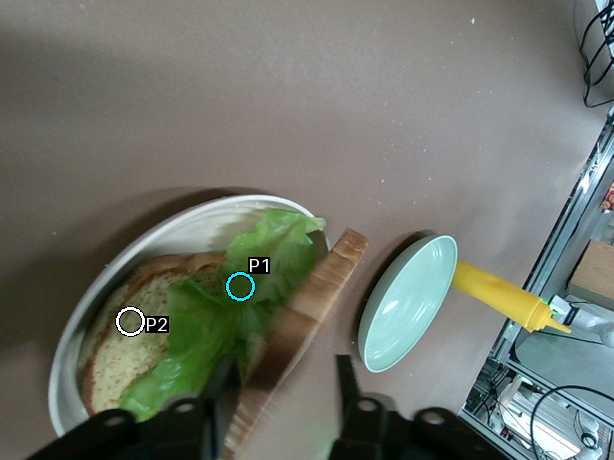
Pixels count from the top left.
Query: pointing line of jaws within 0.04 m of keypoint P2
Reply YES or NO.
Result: NO.
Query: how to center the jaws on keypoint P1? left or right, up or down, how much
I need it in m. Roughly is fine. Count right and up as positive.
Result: [-0.03, 0.02]
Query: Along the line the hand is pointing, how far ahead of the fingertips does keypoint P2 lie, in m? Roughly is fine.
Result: 0.04
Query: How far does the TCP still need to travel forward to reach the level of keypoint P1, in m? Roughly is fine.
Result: 0.08
